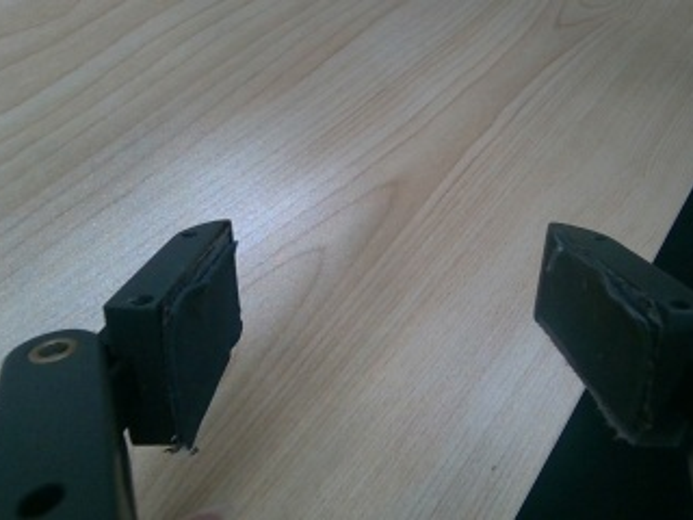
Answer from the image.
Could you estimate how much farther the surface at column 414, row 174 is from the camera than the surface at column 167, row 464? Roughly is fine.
by 2 inches
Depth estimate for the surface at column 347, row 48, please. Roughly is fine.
Approximately 8 inches.
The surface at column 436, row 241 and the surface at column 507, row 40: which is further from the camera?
I'd go with the surface at column 507, row 40.
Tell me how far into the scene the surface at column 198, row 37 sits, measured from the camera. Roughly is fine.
7 inches from the camera.
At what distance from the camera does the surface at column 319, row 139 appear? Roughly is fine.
It's 7 inches away.
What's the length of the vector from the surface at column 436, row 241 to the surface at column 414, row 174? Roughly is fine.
I'd say 1 inch.
